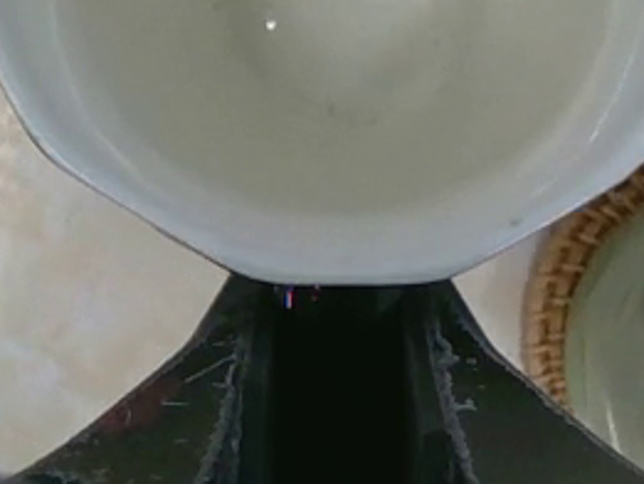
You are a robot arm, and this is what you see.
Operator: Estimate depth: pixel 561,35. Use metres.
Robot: Roughly 0.120 metres
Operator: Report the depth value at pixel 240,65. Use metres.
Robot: Roughly 0.131 metres
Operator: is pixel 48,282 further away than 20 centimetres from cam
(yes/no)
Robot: Yes
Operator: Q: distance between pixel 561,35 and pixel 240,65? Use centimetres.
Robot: Roughly 3.9 centimetres
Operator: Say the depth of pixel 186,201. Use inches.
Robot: Roughly 4.4 inches
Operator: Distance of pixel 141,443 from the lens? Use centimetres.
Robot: Roughly 8.7 centimetres
